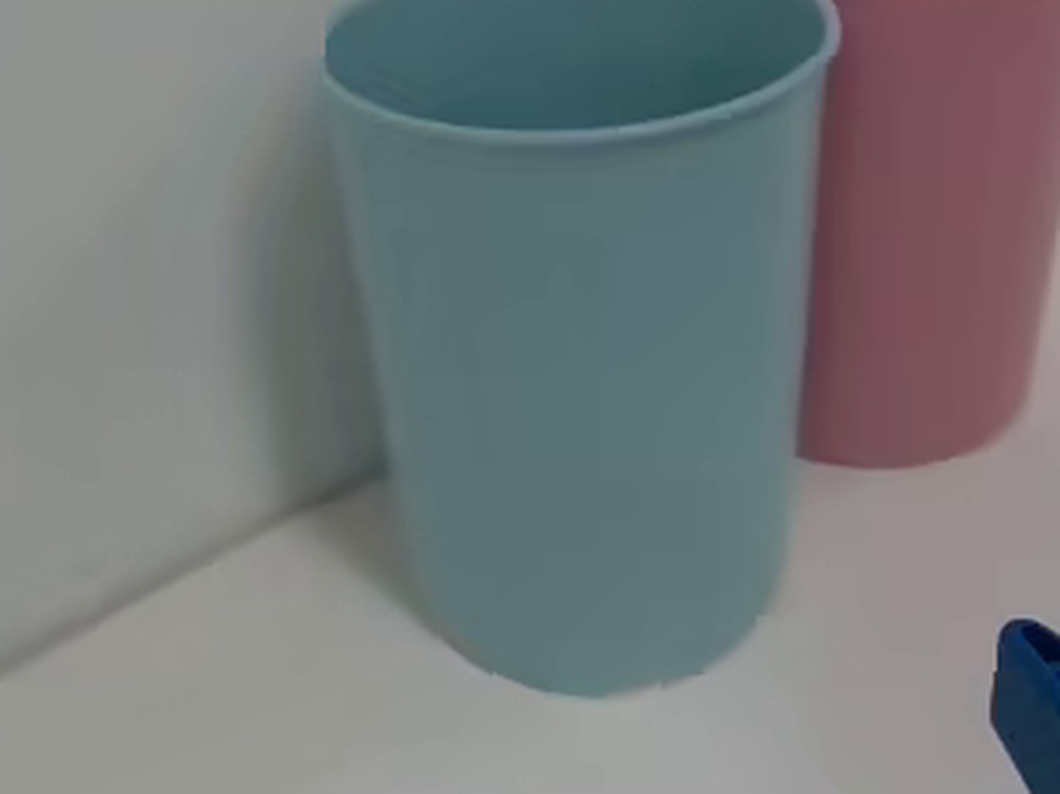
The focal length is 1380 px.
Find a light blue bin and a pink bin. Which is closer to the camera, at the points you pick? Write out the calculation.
Light blue bin: at (582, 313), depth: about 39.8 cm
Pink bin: at (935, 145), depth: about 49.7 cm
Comparison: 39.8 < 49.7
Closer: light blue bin
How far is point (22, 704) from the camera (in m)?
0.497
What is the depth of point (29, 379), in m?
0.478
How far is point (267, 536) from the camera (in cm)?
56.7
